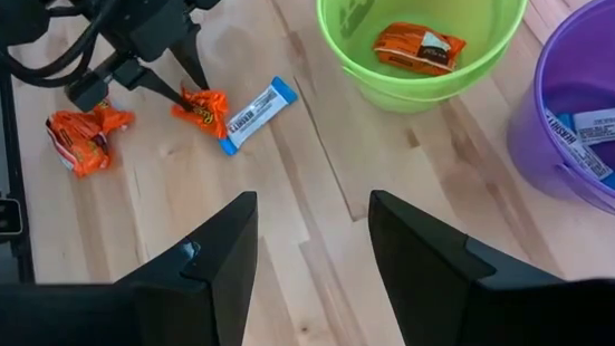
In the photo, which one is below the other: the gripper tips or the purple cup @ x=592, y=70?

The gripper tips.

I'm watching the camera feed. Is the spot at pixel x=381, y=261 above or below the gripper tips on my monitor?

Below.

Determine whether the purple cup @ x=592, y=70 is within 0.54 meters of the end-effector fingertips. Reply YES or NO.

YES.

